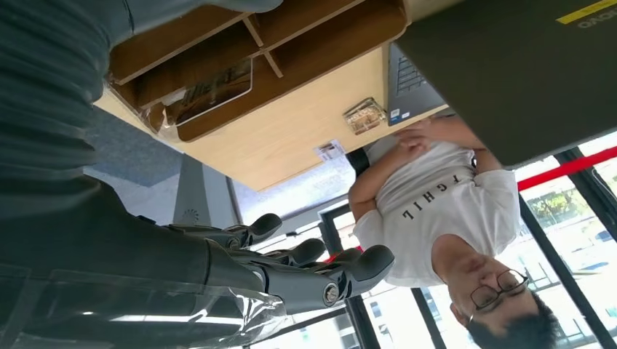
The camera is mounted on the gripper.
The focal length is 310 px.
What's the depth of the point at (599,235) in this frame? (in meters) 3.0 m
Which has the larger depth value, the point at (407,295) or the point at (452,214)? the point at (407,295)
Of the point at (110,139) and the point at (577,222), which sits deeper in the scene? the point at (577,222)
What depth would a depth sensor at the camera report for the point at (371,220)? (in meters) 1.0 m
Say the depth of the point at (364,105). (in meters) 0.6 m
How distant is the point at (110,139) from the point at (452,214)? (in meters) 1.6 m
